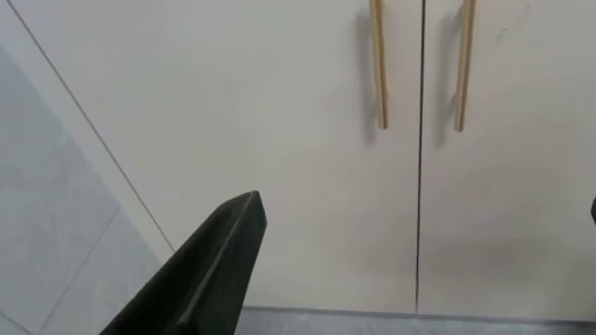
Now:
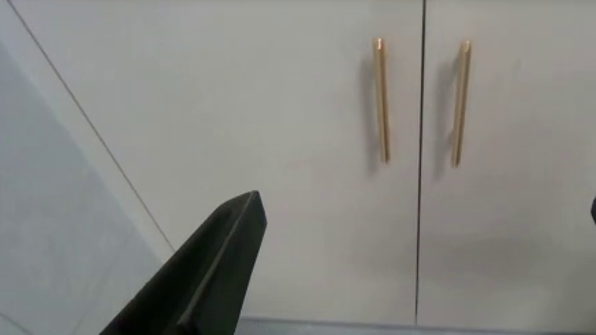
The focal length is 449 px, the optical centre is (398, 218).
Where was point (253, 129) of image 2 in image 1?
[241, 94]
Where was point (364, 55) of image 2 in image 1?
[359, 8]
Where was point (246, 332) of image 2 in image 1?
[240, 322]
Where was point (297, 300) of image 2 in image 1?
[292, 286]
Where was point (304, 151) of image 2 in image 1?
[296, 119]
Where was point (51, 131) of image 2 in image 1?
[24, 98]
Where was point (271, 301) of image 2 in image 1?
[265, 287]
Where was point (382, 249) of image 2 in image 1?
[380, 229]
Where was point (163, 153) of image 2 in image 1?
[146, 123]
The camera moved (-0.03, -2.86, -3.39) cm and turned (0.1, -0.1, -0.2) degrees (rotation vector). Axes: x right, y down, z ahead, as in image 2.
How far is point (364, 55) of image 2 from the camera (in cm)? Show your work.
Same point in image 1: (359, 8)
Lens distortion: small
Corrected for the turn = (359, 8) rotated by (-0.1, 0.1, 0.2) degrees = (361, 9)
Disparity in y = 9 - 55 = -46 px
Pixels from centre = 9 - 218 = -209 px
Depth = (focal length × move down - pixels from centre × move ahead) / disparity = (449 × (-2.86) - (-209) × (-3.39)) / (-46) = (-1284.14 - 708.51) / (-46) = -1992.65 / (-46) = 43.3 cm
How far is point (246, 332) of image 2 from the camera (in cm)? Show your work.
Same point in image 1: (240, 322)
Lens distortion: small
Corrected for the turn = (240, 322) rotated by (-0.1, 0.1, 0.2) degrees = (240, 322)
Disparity in y = 322 - 332 = -10 px
Pixels from centre = 322 - 218 = 104 px
Depth = (focal length × move down - pixels from centre × move ahead) / disparity = (449 × (-2.86) - 104 × (-3.39)) / (-10) = (-1284.14 - (-352.56)) / (-10) = -931.58 / (-10) = 93.2 cm
